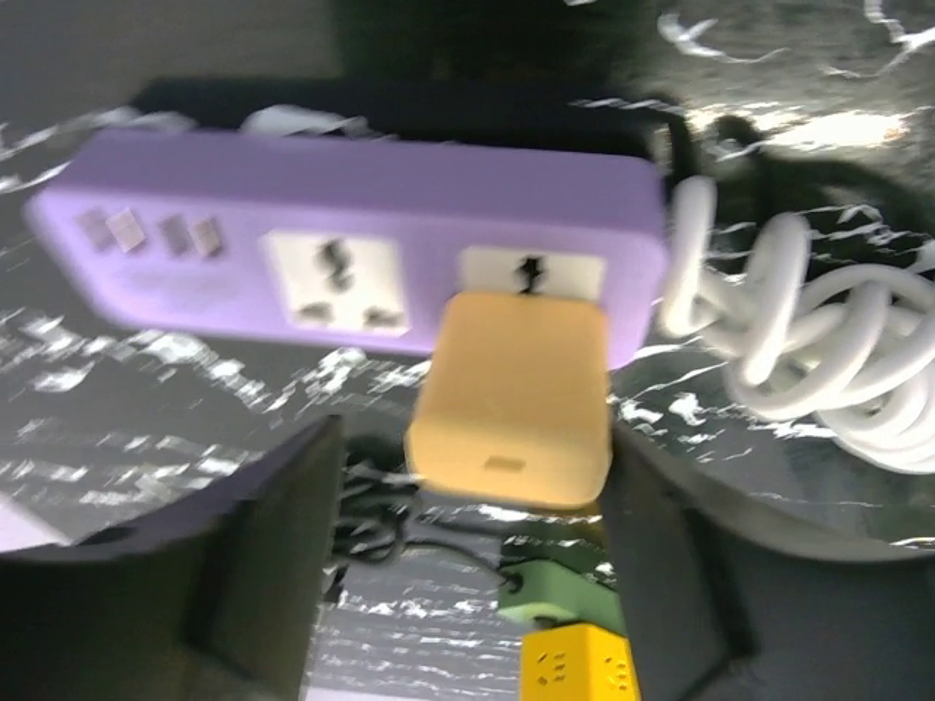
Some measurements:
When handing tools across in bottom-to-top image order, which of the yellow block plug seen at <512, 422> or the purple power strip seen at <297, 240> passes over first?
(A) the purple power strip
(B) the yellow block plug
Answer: (B)
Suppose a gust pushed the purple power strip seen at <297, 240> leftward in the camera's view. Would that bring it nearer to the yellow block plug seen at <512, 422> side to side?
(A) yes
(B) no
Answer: (B)
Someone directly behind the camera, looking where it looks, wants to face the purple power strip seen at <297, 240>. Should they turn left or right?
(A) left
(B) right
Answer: (A)
